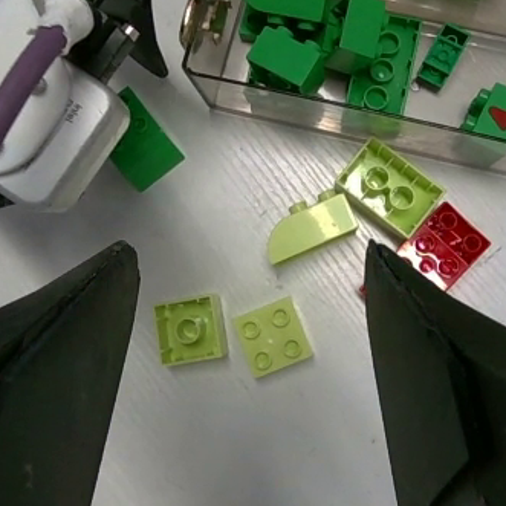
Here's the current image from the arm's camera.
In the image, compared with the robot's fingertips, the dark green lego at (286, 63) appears higher.
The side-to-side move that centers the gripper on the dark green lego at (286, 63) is 1.1 centimeters to the right.
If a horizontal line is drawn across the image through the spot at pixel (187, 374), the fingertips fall above it.
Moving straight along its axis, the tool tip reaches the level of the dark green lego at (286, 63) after 14.5 centimeters.
